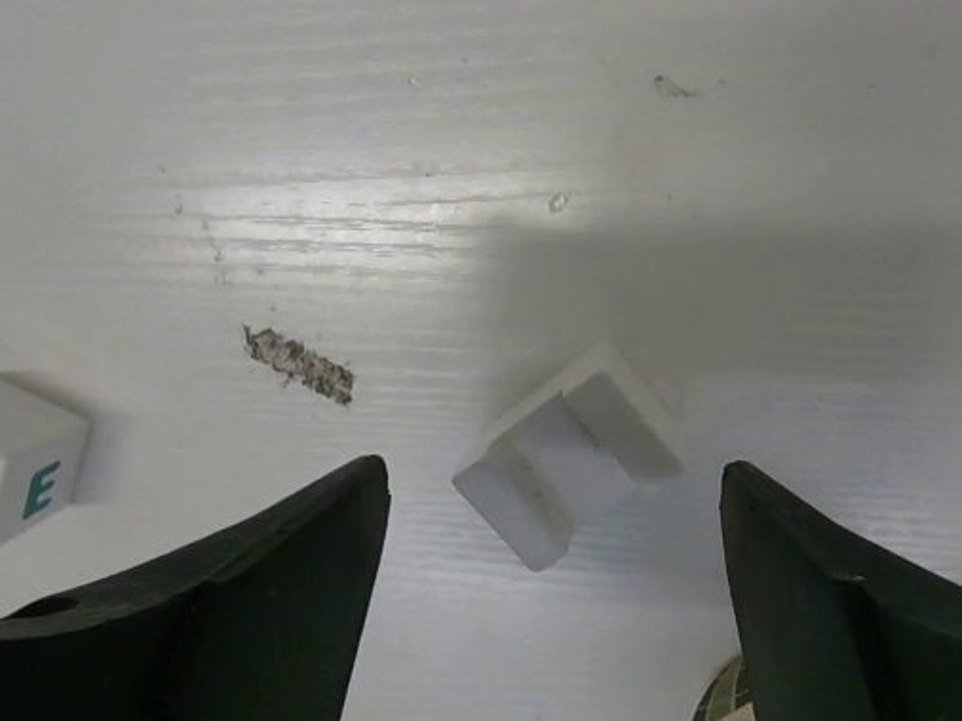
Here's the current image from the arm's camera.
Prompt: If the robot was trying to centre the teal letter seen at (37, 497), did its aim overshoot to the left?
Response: No.

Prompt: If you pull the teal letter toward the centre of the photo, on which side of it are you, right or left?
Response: Right.

